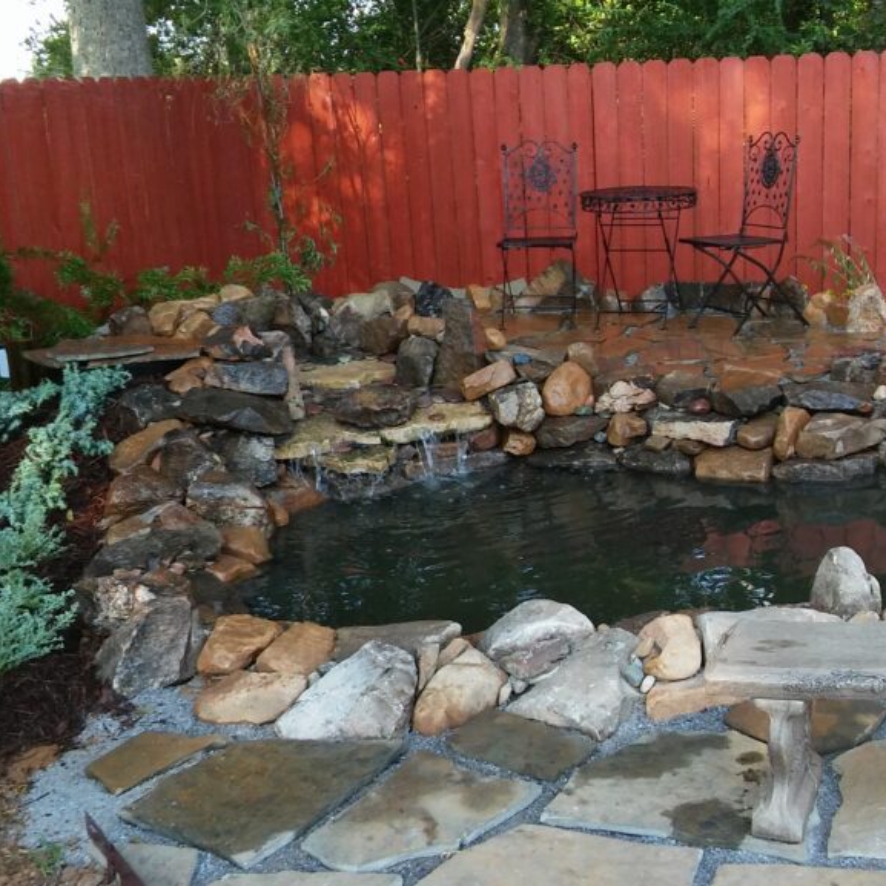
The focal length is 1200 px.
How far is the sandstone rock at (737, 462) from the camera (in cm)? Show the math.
Endpoints: (693, 464), (772, 464)
Actual size: about 35.3 cm
Apparent size = 772 - 693 = 79 px
Distance = focal length * actual size / apparent size = 1200 * 35.3 / 79 = 536.2 cm
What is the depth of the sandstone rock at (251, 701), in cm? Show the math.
Endpoints: (195, 698), (298, 698)
Actual size: about 25.7 cm
Apparent size = 298 - 195 = 103 px
Distance = focal length * actual size / apparent size = 1200 * 25.7 / 103 = 299.4 cm
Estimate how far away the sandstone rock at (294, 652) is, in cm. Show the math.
Endpoints: (259, 653), (333, 652)
Actual size: about 19.7 cm
Apparent size = sqrt((333 - 259)^2 + (653 - 652)^2) = 74 px
Distance = focal length * actual size / apparent size = 1200 * 19.7 / 74 = 319.5 cm
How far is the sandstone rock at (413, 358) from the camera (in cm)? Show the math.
Endpoints: (415, 335), (415, 388)
Actual size: about 26.0 cm
Apparent size = 388 - 335 = 53 px
Distance = focal length * actual size / apparent size = 1200 * 26.0 / 53 = 588.7 cm
